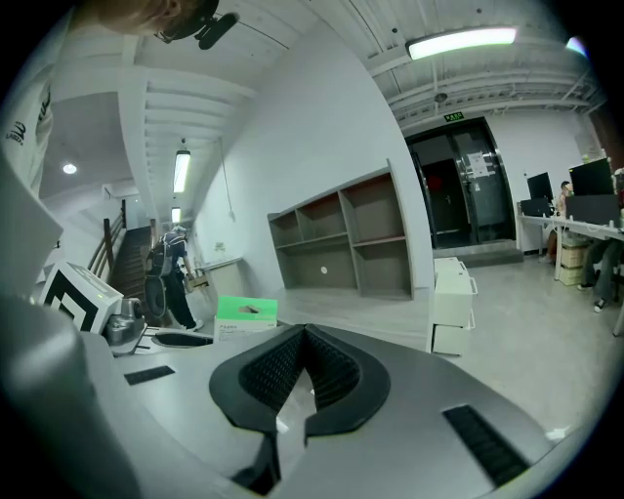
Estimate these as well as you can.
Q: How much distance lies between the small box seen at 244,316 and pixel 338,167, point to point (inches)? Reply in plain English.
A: Straight line: 33.7 inches.
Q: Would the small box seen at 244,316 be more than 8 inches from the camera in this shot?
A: No.
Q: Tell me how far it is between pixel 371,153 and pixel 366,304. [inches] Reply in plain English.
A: The distance is about 29.2 inches.
